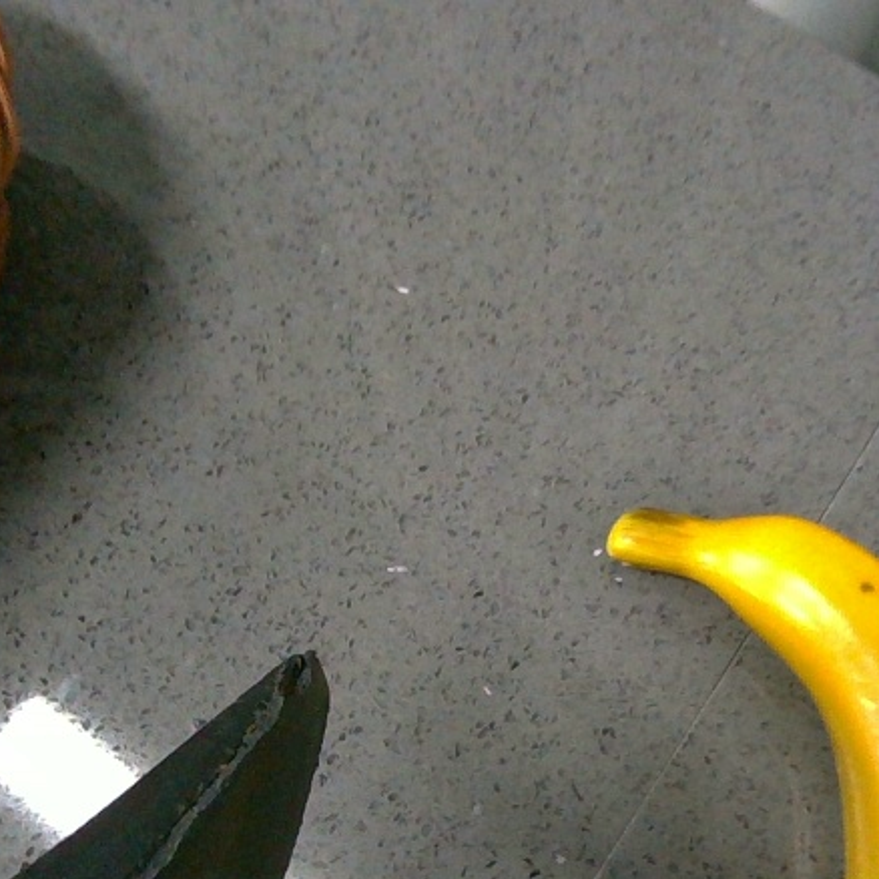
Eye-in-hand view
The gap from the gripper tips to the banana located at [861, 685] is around 13cm.
